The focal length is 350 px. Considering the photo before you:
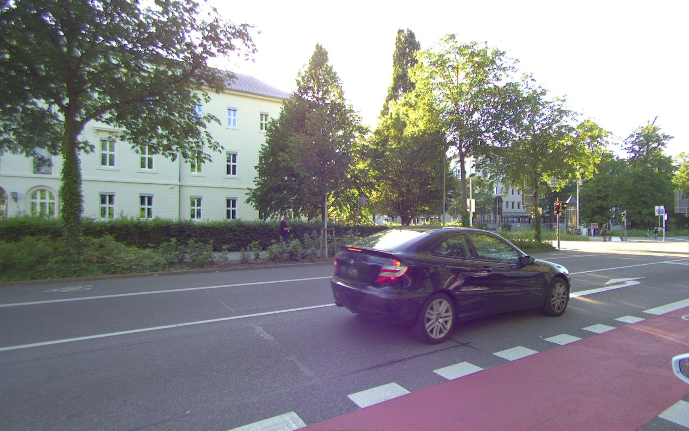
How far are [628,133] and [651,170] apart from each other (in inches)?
242

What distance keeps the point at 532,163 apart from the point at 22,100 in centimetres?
2434

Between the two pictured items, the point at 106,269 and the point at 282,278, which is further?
the point at 106,269

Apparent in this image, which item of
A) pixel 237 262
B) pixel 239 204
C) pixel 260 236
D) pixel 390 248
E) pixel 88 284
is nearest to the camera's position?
pixel 390 248

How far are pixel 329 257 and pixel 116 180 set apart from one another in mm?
29491

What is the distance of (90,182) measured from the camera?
26.9 metres

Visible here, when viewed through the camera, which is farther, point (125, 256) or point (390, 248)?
point (125, 256)

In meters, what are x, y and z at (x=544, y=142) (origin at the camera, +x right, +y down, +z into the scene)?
(11.36, -4.18, 20.34)

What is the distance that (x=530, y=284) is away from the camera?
17.8 feet

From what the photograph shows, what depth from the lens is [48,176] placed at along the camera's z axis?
25.8 m

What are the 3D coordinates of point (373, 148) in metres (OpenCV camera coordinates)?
(1.92, -4.87, 25.73)

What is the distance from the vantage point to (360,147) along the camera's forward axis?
77.1 ft

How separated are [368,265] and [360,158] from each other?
21.1 metres

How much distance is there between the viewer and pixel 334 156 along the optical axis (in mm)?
14357

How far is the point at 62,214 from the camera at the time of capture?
10.2m

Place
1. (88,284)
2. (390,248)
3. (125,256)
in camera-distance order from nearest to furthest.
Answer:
(390,248) < (88,284) < (125,256)

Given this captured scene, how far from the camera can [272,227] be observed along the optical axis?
62.9 feet

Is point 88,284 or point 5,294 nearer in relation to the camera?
point 5,294

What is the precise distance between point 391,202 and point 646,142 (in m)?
46.7

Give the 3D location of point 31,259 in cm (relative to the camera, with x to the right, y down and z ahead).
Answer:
(-876, 109, 979)

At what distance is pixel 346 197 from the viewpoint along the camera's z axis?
24.8 metres

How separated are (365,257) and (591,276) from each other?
845 centimetres

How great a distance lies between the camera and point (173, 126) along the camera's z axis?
1089 centimetres
